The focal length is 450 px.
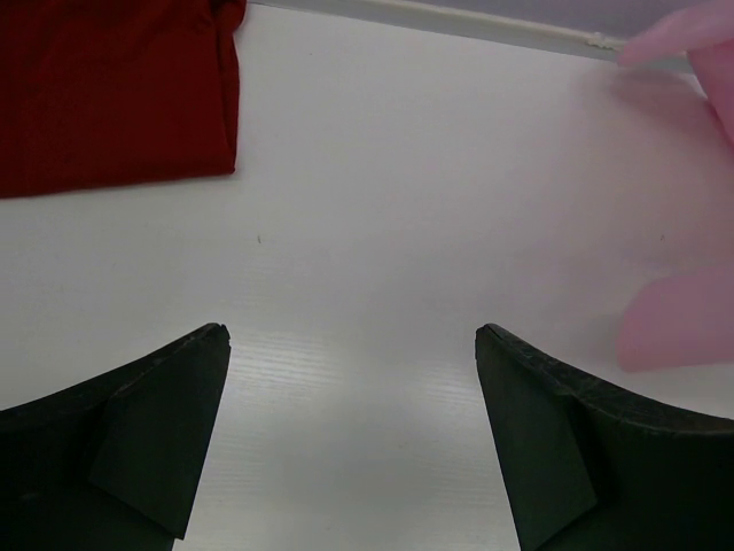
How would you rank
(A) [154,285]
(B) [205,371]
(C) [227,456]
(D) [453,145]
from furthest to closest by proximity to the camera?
(D) [453,145] > (A) [154,285] > (C) [227,456] > (B) [205,371]

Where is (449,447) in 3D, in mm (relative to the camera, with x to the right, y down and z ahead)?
(61, 127, 345)

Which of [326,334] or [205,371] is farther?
[326,334]

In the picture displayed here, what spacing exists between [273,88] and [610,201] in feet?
1.083

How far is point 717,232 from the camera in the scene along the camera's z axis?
0.418 meters

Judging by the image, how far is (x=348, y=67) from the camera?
0.426m

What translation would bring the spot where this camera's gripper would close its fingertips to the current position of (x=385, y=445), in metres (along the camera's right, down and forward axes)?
(0.018, 0.108, 0.191)

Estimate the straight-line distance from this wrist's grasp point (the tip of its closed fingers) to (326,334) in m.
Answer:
0.213

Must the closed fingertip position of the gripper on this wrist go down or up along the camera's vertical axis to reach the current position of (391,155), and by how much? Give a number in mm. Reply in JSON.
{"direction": "up", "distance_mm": 131}

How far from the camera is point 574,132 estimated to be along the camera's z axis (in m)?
0.432

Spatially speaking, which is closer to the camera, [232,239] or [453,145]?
[232,239]

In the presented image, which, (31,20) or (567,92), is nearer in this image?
(31,20)

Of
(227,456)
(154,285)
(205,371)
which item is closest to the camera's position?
(205,371)

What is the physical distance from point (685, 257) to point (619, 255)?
0.211 ft

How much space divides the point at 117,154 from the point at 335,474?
0.306 meters

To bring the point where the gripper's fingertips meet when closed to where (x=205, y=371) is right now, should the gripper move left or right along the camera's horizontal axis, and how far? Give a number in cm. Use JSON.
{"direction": "left", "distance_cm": 4.2}

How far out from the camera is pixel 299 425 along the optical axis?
0.338m

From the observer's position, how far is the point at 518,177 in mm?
413

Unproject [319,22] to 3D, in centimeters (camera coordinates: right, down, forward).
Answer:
(-5.0, -25.4, 43.6)

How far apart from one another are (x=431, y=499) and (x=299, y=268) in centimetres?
20.6

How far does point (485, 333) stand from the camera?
5.59 inches

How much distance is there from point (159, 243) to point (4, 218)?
0.124 metres

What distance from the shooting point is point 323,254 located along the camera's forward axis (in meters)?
0.376

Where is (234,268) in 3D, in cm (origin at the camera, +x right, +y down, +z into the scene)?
(-11.1, -1.1, 36.5)

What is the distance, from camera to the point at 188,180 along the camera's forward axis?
381 mm

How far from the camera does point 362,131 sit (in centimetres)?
41.0

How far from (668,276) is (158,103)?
46.9 cm
